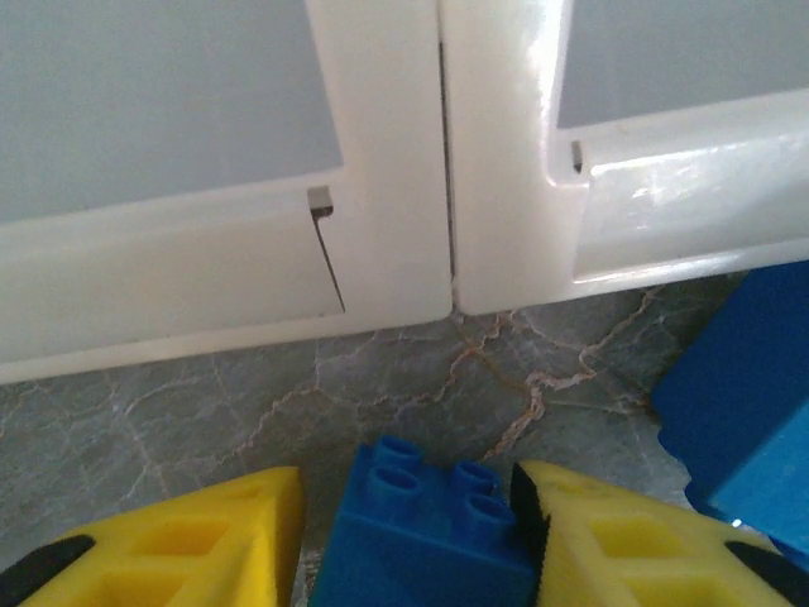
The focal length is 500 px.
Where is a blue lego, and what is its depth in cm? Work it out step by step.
Position in the image: (422, 536)
Edges: (335, 521), (515, 521)
Apparent size = 515 − 335 = 180 px
Real size ≈ 2.9 cm
Distance from the camera = focal length × real size ÷ apparent size = 500 × 2.9 ÷ 180 = 8.1 cm
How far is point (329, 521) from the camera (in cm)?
10.7
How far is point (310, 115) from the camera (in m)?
0.102
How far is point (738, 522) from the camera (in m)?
0.077
